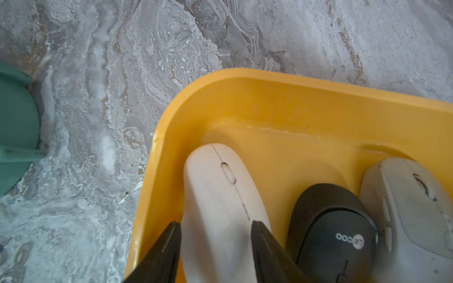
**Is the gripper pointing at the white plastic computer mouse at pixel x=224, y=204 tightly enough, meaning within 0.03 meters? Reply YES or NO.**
YES

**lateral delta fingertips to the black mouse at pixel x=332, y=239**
The left/right gap between the gripper fingers and the black mouse at pixel x=332, y=239 measures 7.4 centimeters right.

